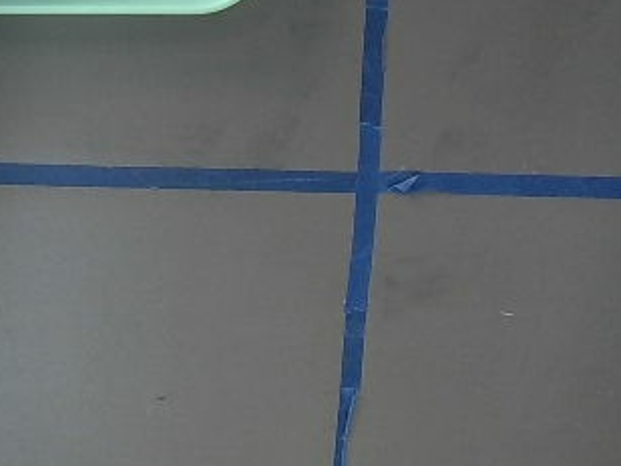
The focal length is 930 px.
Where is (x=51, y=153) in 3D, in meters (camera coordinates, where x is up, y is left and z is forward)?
(0.036, 0.116, 0.412)

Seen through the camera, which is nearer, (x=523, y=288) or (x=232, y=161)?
(x=232, y=161)

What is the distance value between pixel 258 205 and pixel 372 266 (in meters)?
0.06

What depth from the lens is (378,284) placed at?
441 mm

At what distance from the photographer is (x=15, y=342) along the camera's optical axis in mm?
429

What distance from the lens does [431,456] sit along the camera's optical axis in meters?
0.46

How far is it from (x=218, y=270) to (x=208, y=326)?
2.8 centimetres

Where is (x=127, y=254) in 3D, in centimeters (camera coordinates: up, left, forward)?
(-1.0, 8.4, 42.5)

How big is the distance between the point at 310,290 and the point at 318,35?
11.5 centimetres

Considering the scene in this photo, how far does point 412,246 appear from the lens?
0.44 metres

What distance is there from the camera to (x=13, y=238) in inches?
16.45

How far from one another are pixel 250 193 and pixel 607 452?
0.22 metres

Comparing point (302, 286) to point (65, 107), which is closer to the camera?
point (65, 107)

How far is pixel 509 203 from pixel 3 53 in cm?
23.6

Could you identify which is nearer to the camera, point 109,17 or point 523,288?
point 109,17

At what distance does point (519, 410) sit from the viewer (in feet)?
1.52

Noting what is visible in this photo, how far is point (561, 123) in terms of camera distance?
1.425 ft

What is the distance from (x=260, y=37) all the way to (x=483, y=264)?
146 mm

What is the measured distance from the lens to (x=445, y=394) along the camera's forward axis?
1.499ft

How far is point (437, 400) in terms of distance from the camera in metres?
0.46

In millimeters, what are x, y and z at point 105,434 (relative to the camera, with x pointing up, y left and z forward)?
(-99, 100, 443)
